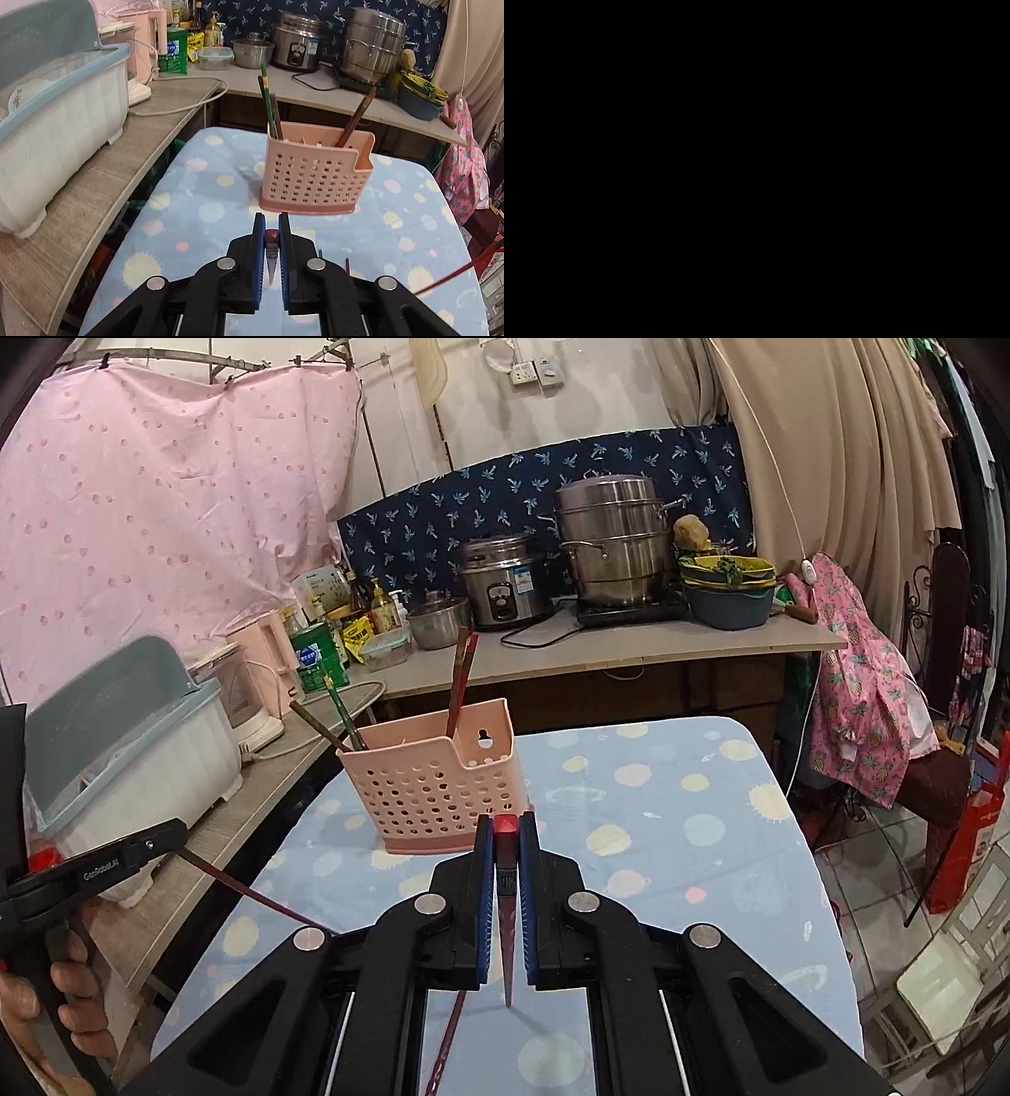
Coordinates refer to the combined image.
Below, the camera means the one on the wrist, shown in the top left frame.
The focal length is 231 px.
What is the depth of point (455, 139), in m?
0.758
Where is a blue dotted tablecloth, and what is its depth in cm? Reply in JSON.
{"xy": [204, 223], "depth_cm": 36.3}
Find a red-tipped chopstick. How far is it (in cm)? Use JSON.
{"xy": [272, 255], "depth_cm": 11.6}
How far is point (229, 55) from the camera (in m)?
0.867
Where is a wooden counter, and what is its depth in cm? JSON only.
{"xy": [95, 186], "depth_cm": 30.0}
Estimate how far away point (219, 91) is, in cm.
74.2
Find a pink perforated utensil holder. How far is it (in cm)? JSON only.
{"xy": [314, 175], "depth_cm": 35.6}
